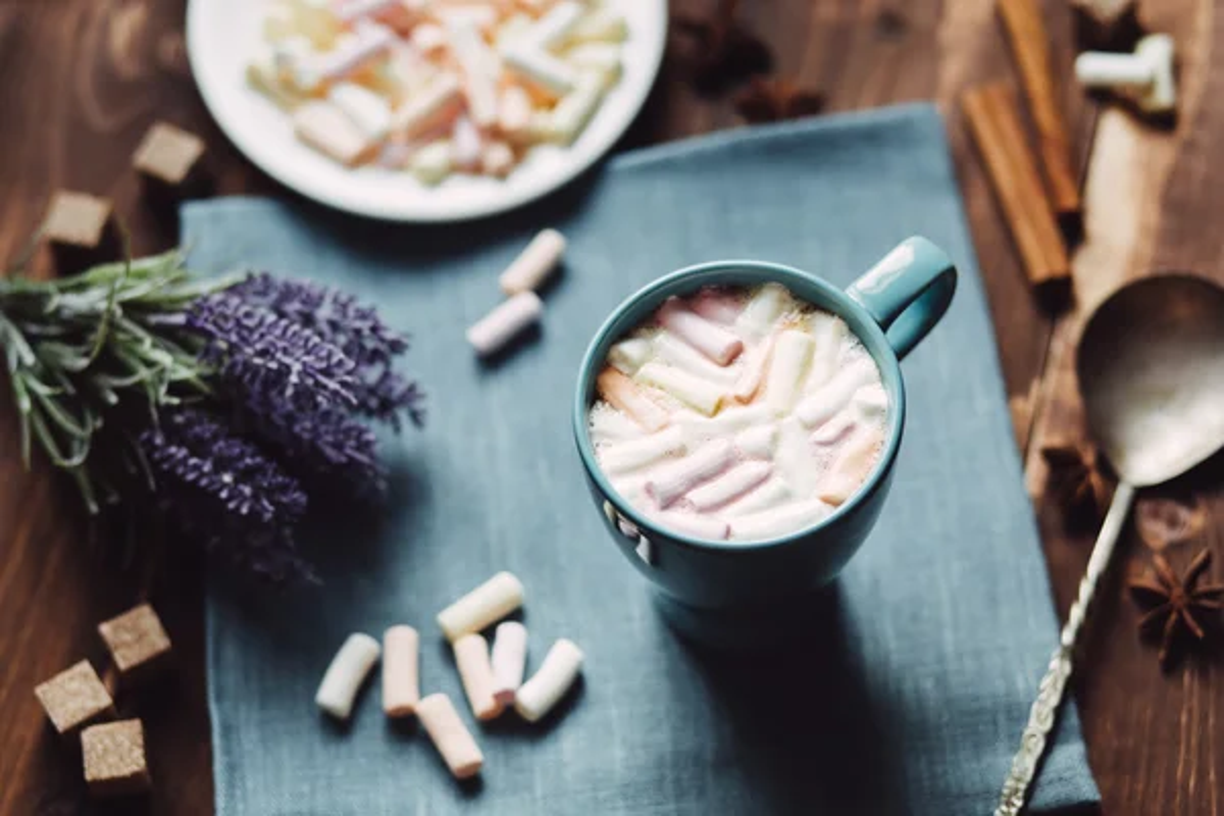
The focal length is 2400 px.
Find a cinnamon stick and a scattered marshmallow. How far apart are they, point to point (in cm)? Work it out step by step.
Cinnamon stick: pixel (1018, 188), depth ≈ 73.3 cm
Scattered marshmallow: pixel (347, 676), depth ≈ 66.7 cm
Gap across the image ≈ 24.3 cm
Depth gap = 73.3 - 66.7 = 6.6 cm
Total distance = √(gap across the image² + depth gap²) = √(24.3² + 6.6²) = 25.2 cm
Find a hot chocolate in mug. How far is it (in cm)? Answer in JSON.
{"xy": [802, 551], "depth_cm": 60.3}
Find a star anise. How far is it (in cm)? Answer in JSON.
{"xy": [776, 100], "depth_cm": 75.6}
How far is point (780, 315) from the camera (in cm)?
63.4
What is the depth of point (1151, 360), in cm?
69.8
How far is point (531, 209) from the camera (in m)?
0.736
